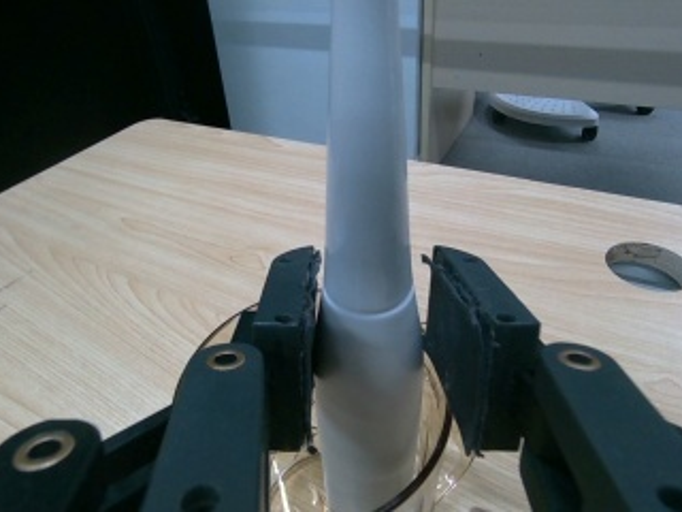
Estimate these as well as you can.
Taking depth into account, the toothbrush at x=367, y=265 and the spot at x=612, y=453 are 4.7 cm apart.
The distance separating the spot at x=486, y=60 and the spot at x=128, y=158 is roughly 103.1 cm.
A straight line from the spot at x=529, y=30 to the spot at x=616, y=182 would be 55.4 cm long.
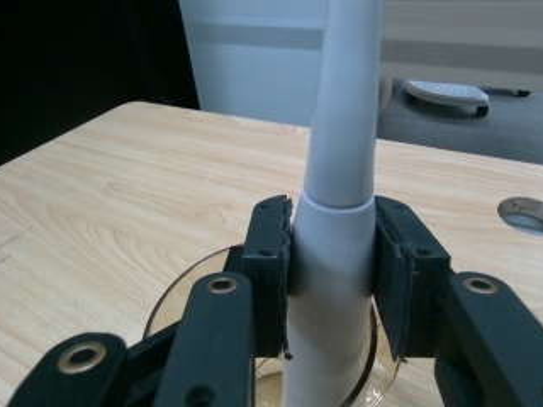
Taking depth into account, the slim white-and-grey electric toothbrush at x=343, y=204 and the spot at x=428, y=390 are 16.2 cm apart.
The distance separating the spot at x=425, y=309 and the spot at x=126, y=290 is roughly 24.8 cm.
A straight line from the spot at x=431, y=94 to the spot at x=155, y=348 would be 174.1 cm long.
